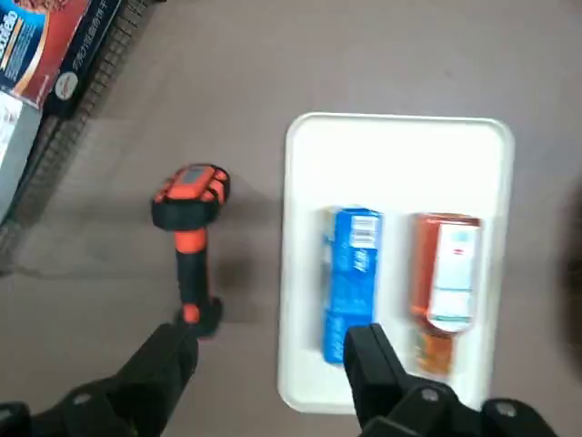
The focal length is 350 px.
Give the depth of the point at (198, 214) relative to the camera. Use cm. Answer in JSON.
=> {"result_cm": 33.6}
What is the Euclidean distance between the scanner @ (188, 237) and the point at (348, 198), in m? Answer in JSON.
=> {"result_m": 0.192}
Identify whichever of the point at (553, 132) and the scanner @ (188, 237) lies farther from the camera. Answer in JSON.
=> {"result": "point at (553, 132)"}
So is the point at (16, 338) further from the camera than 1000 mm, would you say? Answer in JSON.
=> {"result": false}
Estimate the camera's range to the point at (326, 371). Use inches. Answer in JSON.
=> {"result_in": 17.7}
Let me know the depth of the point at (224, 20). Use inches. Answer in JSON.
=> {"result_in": 16.0}
